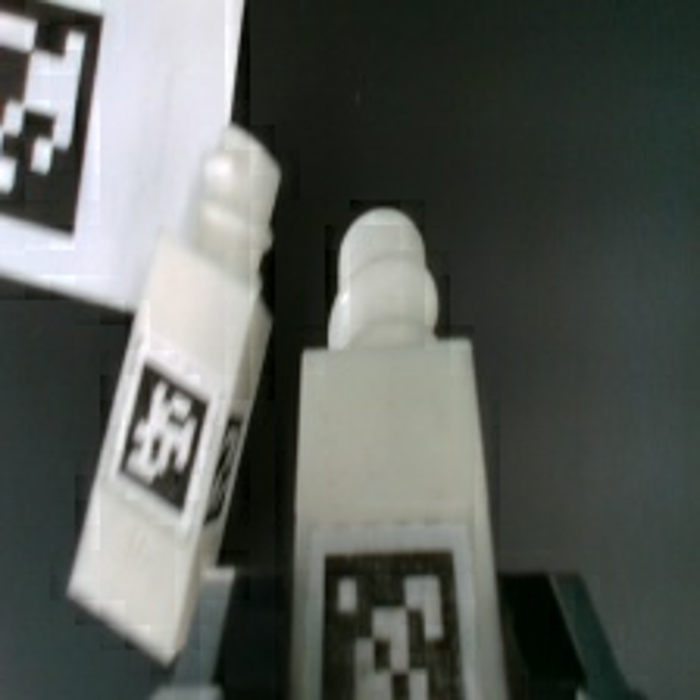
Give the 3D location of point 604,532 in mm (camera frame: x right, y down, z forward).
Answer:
(84, 36, 167)

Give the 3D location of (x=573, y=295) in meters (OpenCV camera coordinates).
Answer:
(0.076, -0.010, 0.173)

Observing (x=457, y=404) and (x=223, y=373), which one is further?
(x=223, y=373)

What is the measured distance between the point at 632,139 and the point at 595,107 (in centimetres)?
1.5

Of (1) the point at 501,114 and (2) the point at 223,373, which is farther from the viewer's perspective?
(1) the point at 501,114

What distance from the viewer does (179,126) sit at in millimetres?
174

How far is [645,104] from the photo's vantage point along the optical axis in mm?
178

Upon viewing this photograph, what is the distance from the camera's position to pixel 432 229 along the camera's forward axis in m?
0.174

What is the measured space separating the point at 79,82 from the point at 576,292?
18.0cm

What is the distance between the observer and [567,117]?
0.177 meters

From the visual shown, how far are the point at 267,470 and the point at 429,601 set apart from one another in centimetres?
10.6

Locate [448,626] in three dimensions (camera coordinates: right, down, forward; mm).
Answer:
(13, 22, 68)

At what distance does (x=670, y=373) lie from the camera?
0.171 m

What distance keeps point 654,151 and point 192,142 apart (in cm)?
16.4

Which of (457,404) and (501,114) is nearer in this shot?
(457,404)

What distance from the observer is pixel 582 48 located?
0.179 meters

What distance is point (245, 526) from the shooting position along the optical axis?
6.52 inches

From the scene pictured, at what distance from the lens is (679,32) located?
7.11 inches

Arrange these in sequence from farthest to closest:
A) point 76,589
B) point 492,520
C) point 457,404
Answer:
1. point 492,520
2. point 76,589
3. point 457,404

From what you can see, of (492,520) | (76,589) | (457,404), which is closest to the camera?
(457,404)

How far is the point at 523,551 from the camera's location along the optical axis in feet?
0.545

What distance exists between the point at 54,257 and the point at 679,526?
22.0 cm

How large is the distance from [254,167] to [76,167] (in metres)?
0.070
